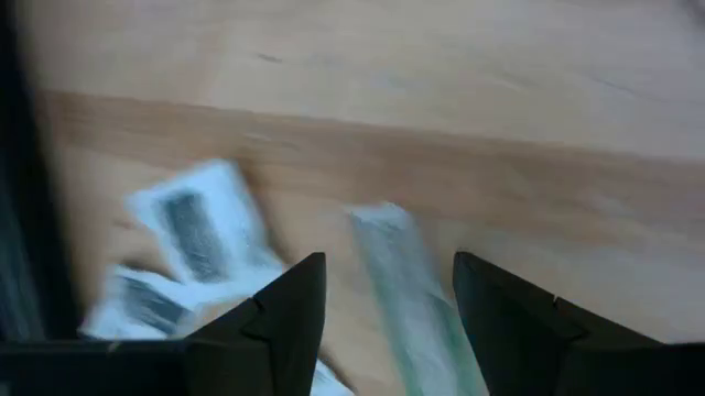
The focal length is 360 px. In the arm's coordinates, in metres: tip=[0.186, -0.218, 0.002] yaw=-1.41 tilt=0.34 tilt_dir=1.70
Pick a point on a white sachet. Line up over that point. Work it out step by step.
White sachet: pixel (195, 223)
Spot straight below the gripper: (393, 254)
Error right in the picture ~ -0.072 m
Error up in the picture ~ 0.004 m
Picture right, in the arm's axes = (cos(yaw), sin(yaw)) = (cos(-1.41), sin(-1.41)) = (0.160, -0.987)
Picture up, in the arm's axes = (-sin(yaw), cos(yaw)) = (0.987, 0.160)
Move = error right * picture right + error up * picture up = -0.072 * (0.160, -0.987) + 0.004 * (0.987, 0.160) = (-0.008, 0.072) m
Goal = tip + move = (0.186, -0.218) + (-0.008, 0.072) = (0.178, -0.146) m
Length of the move = sqrt((-0.008)**2 + 0.072**2) = 0.072 m
Lined up already (within 0.02 m)? 0.072 >= 0.02, so no
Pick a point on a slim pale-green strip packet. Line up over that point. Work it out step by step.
Slim pale-green strip packet: pixel (413, 308)
Spot straight below the gripper: (393, 254)
Error right in the picture ~ 0.008 m
Error up in the picture ~ -0.020 m
Picture right, in the arm's axes = (cos(yaw), sin(yaw)) = (cos(-1.41), sin(-1.41)) = (0.160, -0.987)
Picture up, in the arm's axes = (-sin(yaw), cos(yaw)) = (0.987, 0.160)
Move = error right * picture right + error up * picture up = 0.008 * (0.160, -0.987) + (-0.020) * (0.987, 0.160) = (-0.018, -0.011) m
Goal = tip + move = (0.186, -0.218) + (-0.018, -0.011) = (0.168, -0.229) m
Length of the move = sqrt((-0.018)**2 + (-0.011)**2) = 0.021 m
Lined up already (within 0.02 m)? 0.021 >= 0.02, so no
